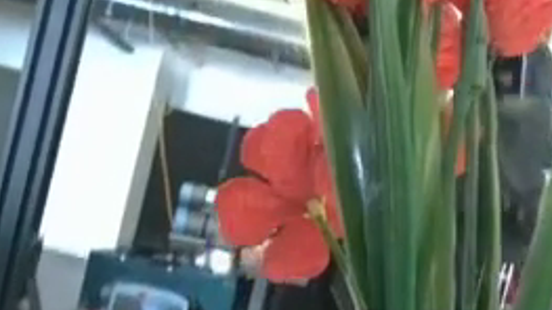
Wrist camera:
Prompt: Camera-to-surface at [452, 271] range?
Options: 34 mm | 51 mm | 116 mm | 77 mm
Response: 116 mm

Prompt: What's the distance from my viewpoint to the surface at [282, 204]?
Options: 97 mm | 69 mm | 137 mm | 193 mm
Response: 137 mm

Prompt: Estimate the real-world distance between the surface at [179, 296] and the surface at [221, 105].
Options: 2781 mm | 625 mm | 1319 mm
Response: 2781 mm

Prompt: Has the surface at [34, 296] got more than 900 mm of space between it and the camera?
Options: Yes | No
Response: No

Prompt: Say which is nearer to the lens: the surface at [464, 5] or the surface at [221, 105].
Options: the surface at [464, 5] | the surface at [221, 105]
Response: the surface at [464, 5]

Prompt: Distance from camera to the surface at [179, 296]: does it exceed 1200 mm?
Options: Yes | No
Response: Yes

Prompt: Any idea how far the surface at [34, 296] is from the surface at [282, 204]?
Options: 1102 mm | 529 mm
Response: 529 mm

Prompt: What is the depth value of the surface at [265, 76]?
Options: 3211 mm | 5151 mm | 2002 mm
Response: 5151 mm

